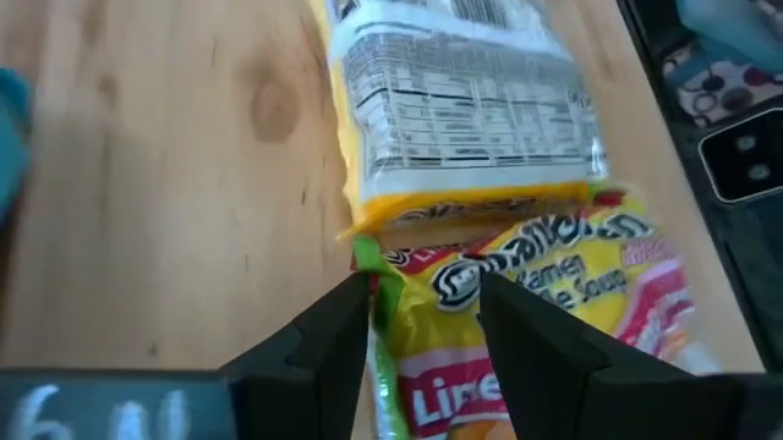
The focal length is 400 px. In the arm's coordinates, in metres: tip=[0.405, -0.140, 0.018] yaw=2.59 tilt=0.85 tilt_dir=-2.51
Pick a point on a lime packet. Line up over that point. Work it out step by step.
Lime packet: at (582, 271)
Going straight down, the gripper lands at: (430, 292)
Error right in the image ≈ 0.054 m
Error up in the image ≈ 0.011 m
Image right, in the arm's axes = (cos(yaw), sin(yaw)) = (cos(2.59), sin(2.59)) = (-0.852, 0.524)
Image up, in the arm's axes = (-sin(yaw), cos(yaw)) = (-0.524, -0.852)
Move = error right · image right + error up · image up = 0.054 · (-0.852, 0.524) + 0.011 · (-0.524, -0.852) = (-0.052, 0.019) m
Goal = tip + move = (0.405, -0.140) + (-0.052, 0.019) = (0.353, -0.121) m
Length of the move = √((-0.052)² + 0.019²) = 0.055 m
Lined up before moving (within 0.02 m)? 0.055 ≥ 0.02, so no
